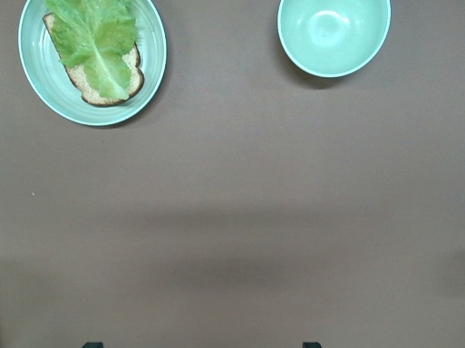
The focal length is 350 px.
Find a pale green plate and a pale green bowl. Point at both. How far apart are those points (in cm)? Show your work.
Pale green plate: pixel (46, 74), depth ≈ 48.4 cm
Pale green bowl: pixel (330, 35), depth ≈ 46.3 cm
Gap across the image ≈ 39.0 cm
Depth gap = 48.4 - 46.3 = 2.1 cm
Distance = √(gap across the image² + depth gap²) = √(39.0² + 2.1²) = 39.1 cm
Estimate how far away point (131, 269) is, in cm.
55.8
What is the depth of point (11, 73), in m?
0.50
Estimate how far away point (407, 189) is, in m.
0.52
